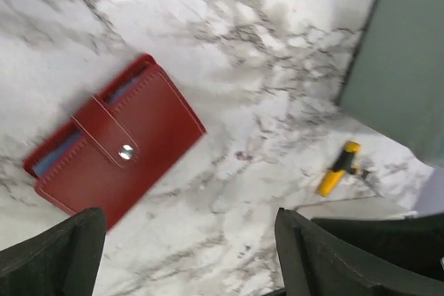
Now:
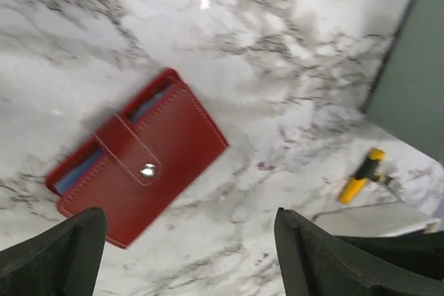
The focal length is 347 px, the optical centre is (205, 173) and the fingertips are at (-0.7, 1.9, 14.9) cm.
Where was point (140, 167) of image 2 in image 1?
[118, 149]
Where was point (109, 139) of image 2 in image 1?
[87, 121]
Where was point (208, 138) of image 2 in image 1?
[185, 122]
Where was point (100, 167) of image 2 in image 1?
[78, 149]
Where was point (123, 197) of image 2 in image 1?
[101, 181]
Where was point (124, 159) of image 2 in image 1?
[102, 141]
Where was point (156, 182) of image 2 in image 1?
[134, 166]
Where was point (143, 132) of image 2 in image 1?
[120, 115]
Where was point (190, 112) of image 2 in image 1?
[166, 96]
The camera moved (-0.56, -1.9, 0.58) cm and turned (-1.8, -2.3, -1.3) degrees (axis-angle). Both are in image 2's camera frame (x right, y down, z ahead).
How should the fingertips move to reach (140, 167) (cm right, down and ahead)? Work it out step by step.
Same point in image 1: (118, 149)
Lens distortion: small
With the camera's turn undone = (118, 149) rotated by (1.8, 2.3, 1.3) degrees = (133, 136)
Shift in y = 136 - 167 = -31 px
Pixels from centre = 136 - 173 = -37 px
Depth = (focal length * move down - pixels from centre * move ahead) / shift = (347 * (-1.9) - (-37) * 0.58) / (-31) = (-659.3 - (-21.46)) / (-31) = -637.84 / (-31) = 20.6 cm
Right of the camera = (x - centre x) * depth / focal length = (140 - 205) * 20.6 / 347 = -3.9 cm
Down from the camera = (y - centre y) * depth / focal length = (167 - 173) * 20.6 / 347 = -0.4 cm
From the fingertips = (right, down, depth) - fingertips = (-3.9, -0.4, 20.6) - (-0.7, 1.9, 14.9) = (-3.2, -2.3, 5.7) cm
If I closed now, would that point be between the fingertips? no
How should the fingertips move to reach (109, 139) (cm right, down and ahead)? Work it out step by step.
Same point in image 1: (87, 121)
Lens distortion: small
With the camera's turn undone = (87, 121) rotated by (1.8, 2.3, 1.3) degrees = (103, 108)
Shift in y = 108 - 139 = -31 px
Pixels from centre = 108 - 173 = -65 px
Depth = (focal length * move down - pixels from centre * move ahead) / shift = (347 * (-1.9) - (-65) * 0.58) / (-31) = (-659.3 - (-37.7)) / (-31) = -621.6 / (-31) = 20.1 cm
Right of the camera = (x - centre x) * depth / focal length = (109 - 205) * 20.1 / 347 = -5.6 cm
Down from the camera = (y - centre y) * depth / focal length = (139 - 173) * 20.1 / 347 = -2.0 cm
From the fingertips = (right, down, depth) - fingertips = (-5.6, -2.0, 20.1) - (-0.7, 1.9, 14.9) = (-4.9, -3.9, 5.2) cm
If I closed now, would that point be between the fingertips? no
